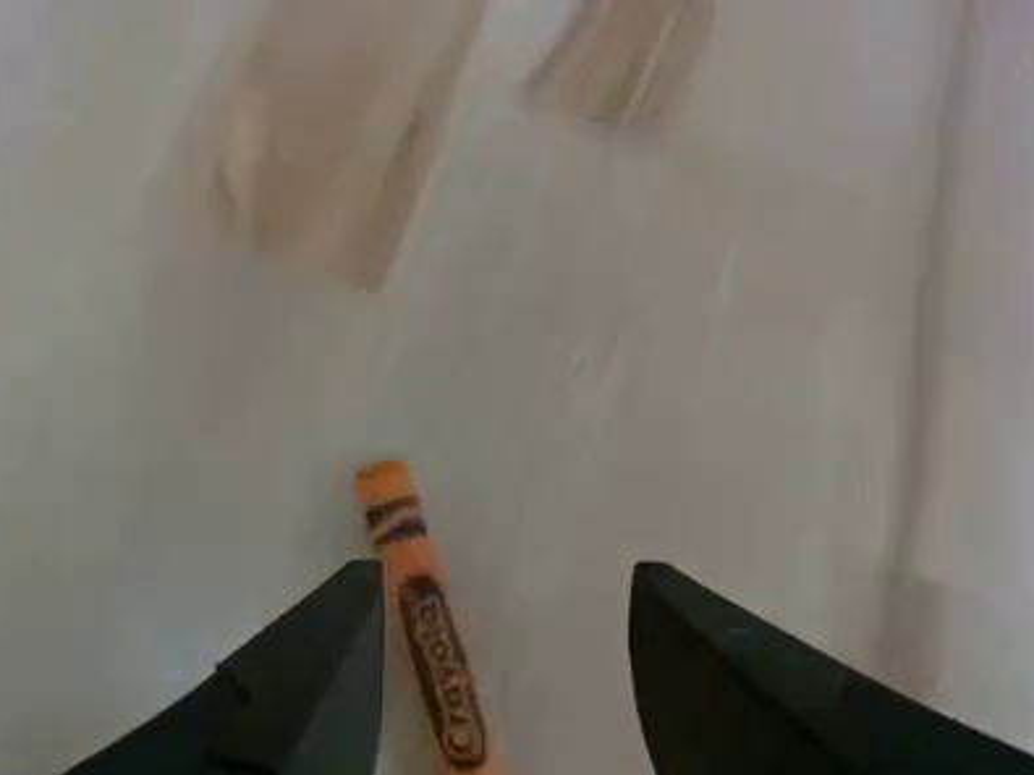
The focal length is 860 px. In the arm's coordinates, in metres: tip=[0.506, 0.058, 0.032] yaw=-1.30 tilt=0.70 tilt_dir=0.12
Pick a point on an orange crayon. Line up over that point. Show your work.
Orange crayon: at (469, 763)
Going straight down, the gripper lands at: (486, 638)
Offset right in the picture: about -0.003 m
Offset up in the picture: about -0.019 m
Picture right, in the arm's axes = (cos(yaw), sin(yaw)) = (cos(-1.30), sin(-1.30)) = (0.267, -0.964)
Picture up, in the arm's axes = (-sin(yaw), cos(yaw)) = (0.964, 0.267)
Move = offset right * picture right + offset up * picture up = -0.003 * (0.267, -0.964) + (-0.019) * (0.964, 0.267) = (-0.019, -0.002) m
Target = tip + move = (0.506, 0.058) + (-0.019, -0.002) = (0.487, 0.056) m
Length of the move = sqrt((-0.019)^2 + (-0.002)^2) = 0.019 m
Lined up before moving (within 0.02 m)? 0.019 < 0.02, so yes
